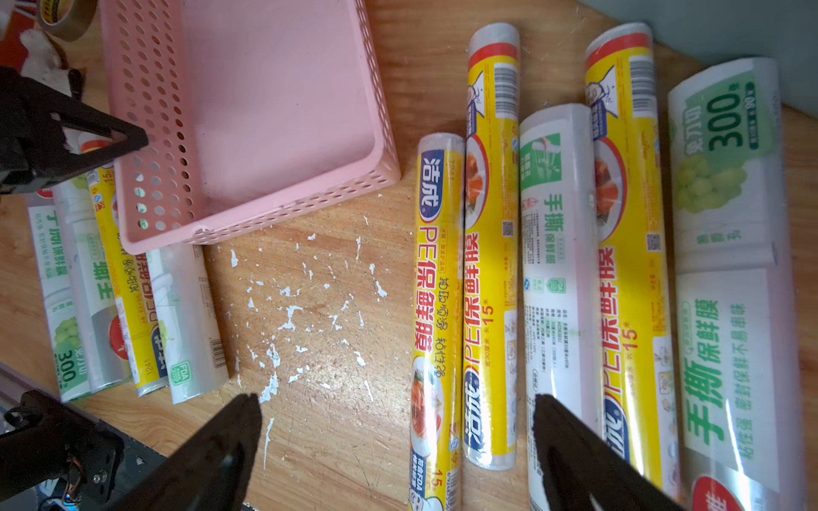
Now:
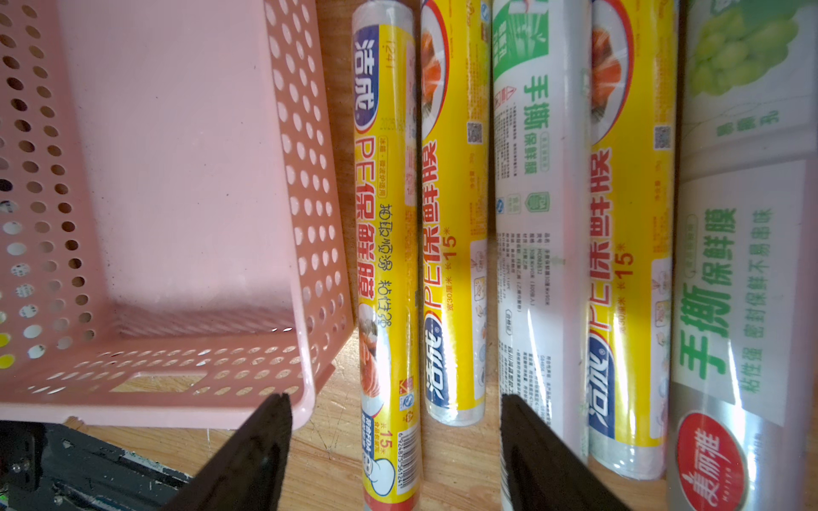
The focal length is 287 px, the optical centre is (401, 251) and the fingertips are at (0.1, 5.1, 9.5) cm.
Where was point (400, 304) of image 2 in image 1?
[449, 358]
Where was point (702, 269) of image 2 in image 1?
[697, 348]
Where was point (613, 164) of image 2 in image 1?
[616, 259]
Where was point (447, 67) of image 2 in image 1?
[487, 182]
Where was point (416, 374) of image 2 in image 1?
[458, 421]
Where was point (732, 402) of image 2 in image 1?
[735, 468]
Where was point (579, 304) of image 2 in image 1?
[593, 369]
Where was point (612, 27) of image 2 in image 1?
[609, 161]
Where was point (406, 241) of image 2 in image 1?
[456, 307]
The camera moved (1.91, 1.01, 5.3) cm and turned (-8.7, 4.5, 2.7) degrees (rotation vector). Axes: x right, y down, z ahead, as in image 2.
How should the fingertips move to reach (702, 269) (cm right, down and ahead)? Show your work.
Match in image 1: (697, 348)
Lens distortion: small
Corrected for the turn = (697, 348) rotated by (8.7, -4.5, -2.7) degrees = (648, 285)
Parallax in x = 648 - 702 = -54 px
Pixels from centre = 648 - 401 = 247 px
Depth = (focal length · move right - pixels from centre · move ahead) / parallax = (287 · 1.91 - 247 · 5.3) / (-54) = (548.17 - 1309.1) / (-54) = -760.93 / (-54) = 14.1 cm
Right of the camera = (x - centre x) · depth / focal length = (702 - 401) · 14.1 / 287 = 14.8 cm
Down from the camera = (y - centre y) · depth / focal length = (269 - 251) · 14.1 / 287 = 0.9 cm
From the fingertips = (right, down, depth) - fingertips = (14.8, 0.9, 14.1) - (0.1, 5.1, 9.5) = (14.7, -4.2, 4.6) cm
Between the fingers? no
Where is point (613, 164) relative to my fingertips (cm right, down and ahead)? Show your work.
Match in image 1: (616, 259)
Lens distortion: small, but non-square pixels can throw off triangulation
Estimated depth ≈ 14.5 cm
Right of the camera ≈ 10.8 cm
Down from the camera ≈ -4.1 cm
From the fingertips = (right, down, depth) - fingertips = (10.8, -4.1, 14.5) - (0.1, 5.1, 9.5) = (10.7, -9.2, 5.0) cm
Between the fingers? no
